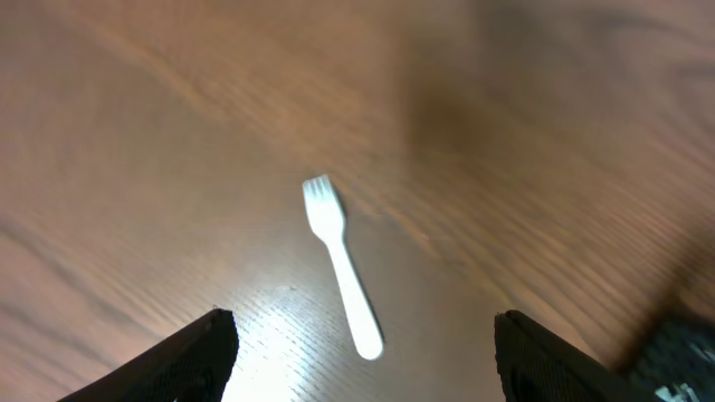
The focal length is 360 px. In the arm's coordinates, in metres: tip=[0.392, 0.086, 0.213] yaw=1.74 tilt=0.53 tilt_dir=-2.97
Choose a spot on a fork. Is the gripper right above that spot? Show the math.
Fork: at (326, 218)
Where the gripper would land: (357, 259)
Gap right in the picture ~ -0.027 m
Gap up in the picture ~ 0.036 m
Picture right, in the arm's axes = (cos(yaw), sin(yaw)) = (cos(1.74), sin(1.74)) = (-0.168, 0.986)
Picture up, in the arm's axes = (-sin(yaw), cos(yaw)) = (-0.986, -0.168)
Move = gap right * picture right + gap up * picture up = -0.027 * (-0.168, 0.986) + 0.036 * (-0.986, -0.168) = (-0.031, -0.033) m
Goal = tip + move = (0.392, 0.086) + (-0.031, -0.033) = (0.361, 0.053) m
Distance to move = sqrt((-0.031)**2 + (-0.033)**2) = 0.045 m
Lined up (within 0.02 m)? 0.045 >= 0.02, so no
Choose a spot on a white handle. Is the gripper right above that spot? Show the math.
White handle: at (361, 318)
Where the gripper would land: (357, 259)
Gap right in the picture ~ 0.004 m
Gap up in the picture ~ -0.050 m
Picture right, in the arm's axes = (cos(yaw), sin(yaw)) = (cos(1.74), sin(1.74)) = (-0.168, 0.986)
Picture up, in the arm's axes = (-sin(yaw), cos(yaw)) = (-0.986, -0.168)
Move = gap right * picture right + gap up * picture up = 0.004 * (-0.168, 0.986) + (-0.050) * (-0.986, -0.168) = (0.049, 0.012) m
Goal = tip + move = (0.392, 0.086) + (0.049, 0.012) = (0.441, 0.098) m
Distance to move = sqrt(0.049**2 + 0.012**2) = 0.050 m
Lined up (within 0.02 m)? 0.050 >= 0.02, so no
